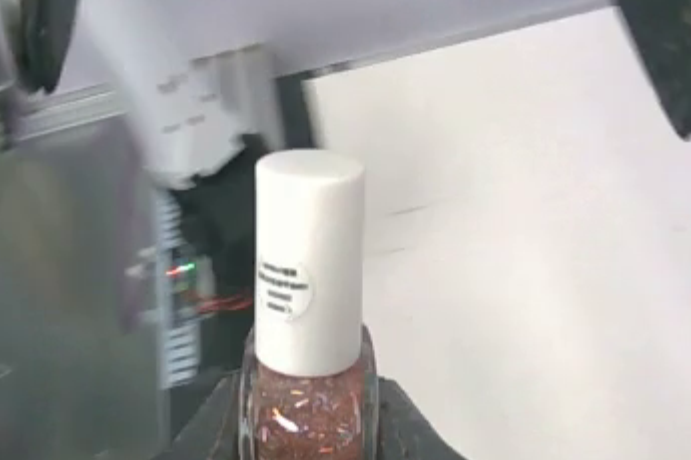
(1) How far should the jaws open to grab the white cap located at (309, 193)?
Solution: 1.4 cm
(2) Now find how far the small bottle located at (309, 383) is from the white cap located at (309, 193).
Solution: 2.6 cm
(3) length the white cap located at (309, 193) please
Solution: 3.0 cm
